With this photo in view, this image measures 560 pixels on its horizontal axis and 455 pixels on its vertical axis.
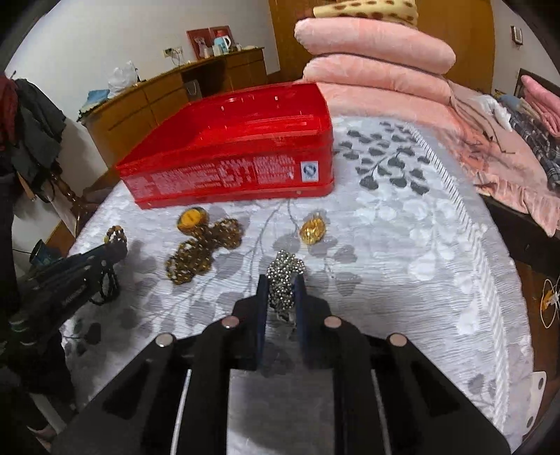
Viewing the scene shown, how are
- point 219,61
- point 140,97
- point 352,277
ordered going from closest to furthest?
point 352,277 < point 140,97 < point 219,61

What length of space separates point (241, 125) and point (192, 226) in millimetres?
255

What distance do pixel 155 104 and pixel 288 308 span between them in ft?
5.743

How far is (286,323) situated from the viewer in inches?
5.13

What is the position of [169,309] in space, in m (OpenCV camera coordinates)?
(-0.089, 0.063, 0.145)

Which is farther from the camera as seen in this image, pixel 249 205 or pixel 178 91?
pixel 178 91

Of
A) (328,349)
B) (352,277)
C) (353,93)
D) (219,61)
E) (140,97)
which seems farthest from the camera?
(219,61)

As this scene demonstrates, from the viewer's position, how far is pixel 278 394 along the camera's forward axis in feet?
0.330

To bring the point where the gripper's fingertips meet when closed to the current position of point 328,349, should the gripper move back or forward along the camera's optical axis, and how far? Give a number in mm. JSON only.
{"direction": "back", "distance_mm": 66}

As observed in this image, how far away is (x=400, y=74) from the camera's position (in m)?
0.556

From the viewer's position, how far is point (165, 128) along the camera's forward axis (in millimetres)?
281

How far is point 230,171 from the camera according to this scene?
188 millimetres

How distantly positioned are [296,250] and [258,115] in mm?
293

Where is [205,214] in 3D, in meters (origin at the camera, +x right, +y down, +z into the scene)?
(-0.075, -0.016, 0.203)

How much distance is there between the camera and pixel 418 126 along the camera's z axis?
299 millimetres

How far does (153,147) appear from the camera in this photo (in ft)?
0.850

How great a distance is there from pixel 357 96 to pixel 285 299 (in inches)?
29.27

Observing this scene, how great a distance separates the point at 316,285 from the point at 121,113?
5.324 feet

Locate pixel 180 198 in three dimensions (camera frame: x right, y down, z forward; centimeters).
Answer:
(-11.2, -3.5, 21.7)

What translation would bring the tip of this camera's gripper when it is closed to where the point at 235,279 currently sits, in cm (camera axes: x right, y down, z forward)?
(-3.6, 0.1, 2.8)

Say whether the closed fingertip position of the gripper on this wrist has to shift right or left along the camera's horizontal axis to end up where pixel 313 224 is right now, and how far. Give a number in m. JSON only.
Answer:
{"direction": "right", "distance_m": 0.025}

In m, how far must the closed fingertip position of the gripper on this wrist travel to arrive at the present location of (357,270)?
0.058

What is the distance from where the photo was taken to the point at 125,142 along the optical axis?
43.86 inches

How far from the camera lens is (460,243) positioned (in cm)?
14.4

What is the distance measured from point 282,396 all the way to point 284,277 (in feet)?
0.247

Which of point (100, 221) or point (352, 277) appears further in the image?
point (100, 221)
